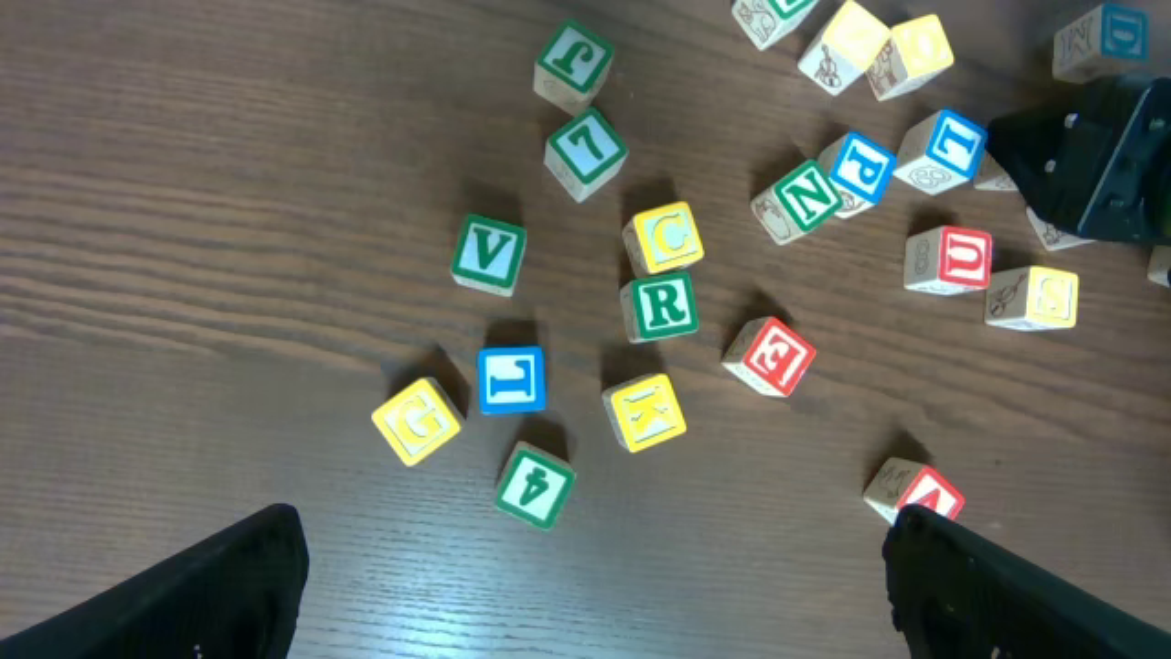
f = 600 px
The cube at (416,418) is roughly 1.3 inches across.
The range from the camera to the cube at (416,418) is 10.7 inches.
